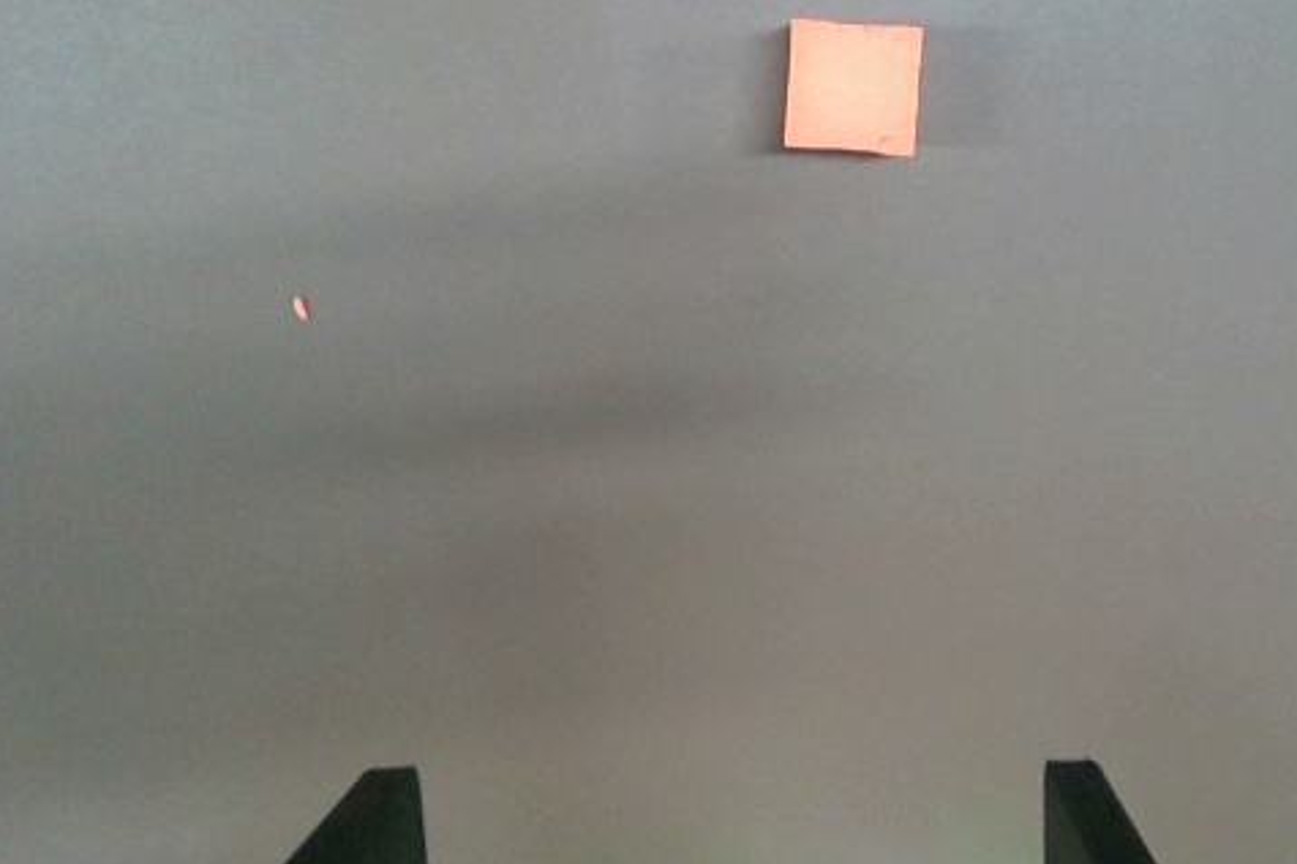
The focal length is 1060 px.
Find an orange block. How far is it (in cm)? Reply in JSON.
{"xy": [856, 69], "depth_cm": 54.1}
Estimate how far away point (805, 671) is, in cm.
67.1
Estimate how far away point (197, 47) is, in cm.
55.4
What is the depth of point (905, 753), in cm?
69.0
